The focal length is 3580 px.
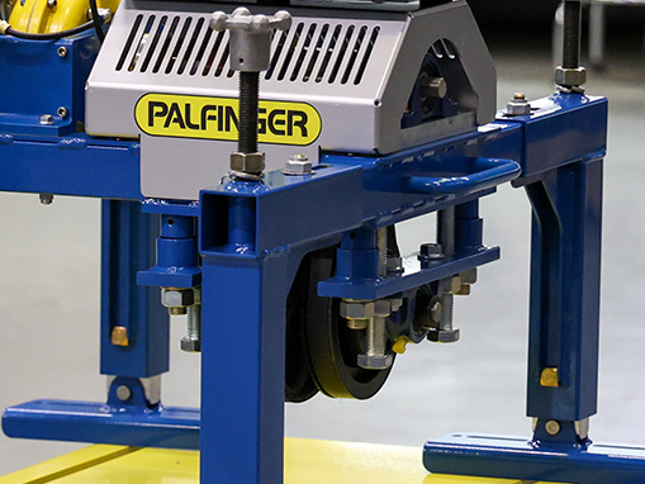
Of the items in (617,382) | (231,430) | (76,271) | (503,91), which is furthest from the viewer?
(503,91)

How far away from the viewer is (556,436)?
162 inches

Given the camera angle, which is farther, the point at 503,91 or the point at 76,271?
the point at 503,91

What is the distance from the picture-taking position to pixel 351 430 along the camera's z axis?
5.37m

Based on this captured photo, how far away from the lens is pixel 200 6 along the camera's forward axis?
3.44 meters

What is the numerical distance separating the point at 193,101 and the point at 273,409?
0.38m

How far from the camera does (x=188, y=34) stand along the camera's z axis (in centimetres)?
339

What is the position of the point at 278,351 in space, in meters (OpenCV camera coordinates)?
(-0.04, 0.09, 3.06)

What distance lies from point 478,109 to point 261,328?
67cm

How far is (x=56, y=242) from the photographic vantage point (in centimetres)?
755

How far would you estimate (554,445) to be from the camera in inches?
161

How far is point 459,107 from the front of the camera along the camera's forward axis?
11.7 feet

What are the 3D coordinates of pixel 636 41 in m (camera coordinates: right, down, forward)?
(1.09, -0.70, 12.43)

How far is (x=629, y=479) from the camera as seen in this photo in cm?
402

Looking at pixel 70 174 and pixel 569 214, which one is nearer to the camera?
pixel 70 174

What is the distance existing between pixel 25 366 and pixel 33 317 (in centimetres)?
56

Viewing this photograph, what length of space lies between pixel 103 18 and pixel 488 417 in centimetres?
195

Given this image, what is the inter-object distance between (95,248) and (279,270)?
4458 millimetres

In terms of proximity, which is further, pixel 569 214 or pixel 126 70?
pixel 569 214

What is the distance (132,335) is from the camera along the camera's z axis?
4.36m

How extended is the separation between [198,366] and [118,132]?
2707 mm

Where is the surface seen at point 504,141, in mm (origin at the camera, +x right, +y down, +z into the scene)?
(187, -103, 3671)

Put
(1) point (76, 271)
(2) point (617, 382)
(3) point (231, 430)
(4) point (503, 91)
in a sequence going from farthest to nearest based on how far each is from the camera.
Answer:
1. (4) point (503, 91)
2. (1) point (76, 271)
3. (2) point (617, 382)
4. (3) point (231, 430)
